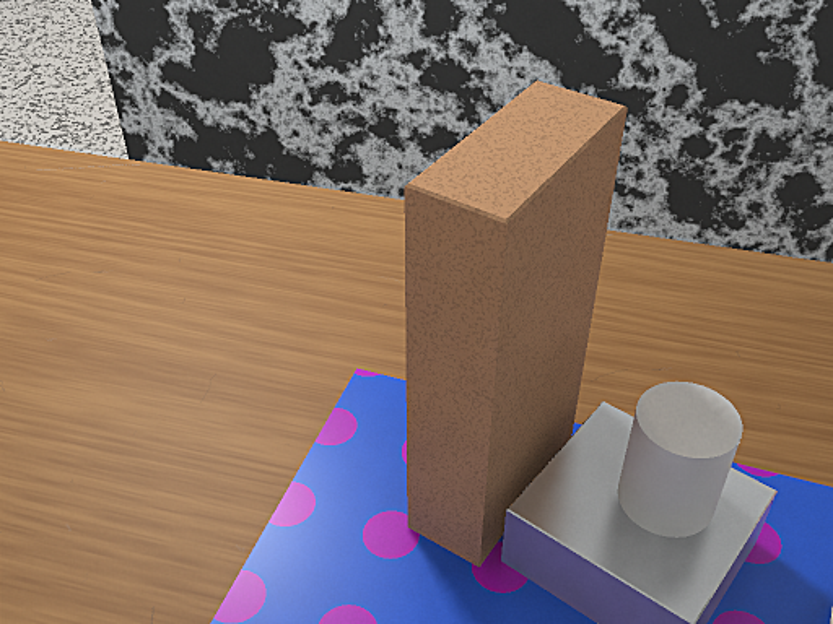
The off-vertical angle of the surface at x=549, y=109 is 90°.
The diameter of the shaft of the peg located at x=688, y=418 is 3 centimeters.
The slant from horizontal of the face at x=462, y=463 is 90°.
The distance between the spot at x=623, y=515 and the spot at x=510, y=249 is 12 centimeters.
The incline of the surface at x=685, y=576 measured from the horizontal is 0°.
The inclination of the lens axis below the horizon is 41°.
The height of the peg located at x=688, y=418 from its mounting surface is 4 centimeters.
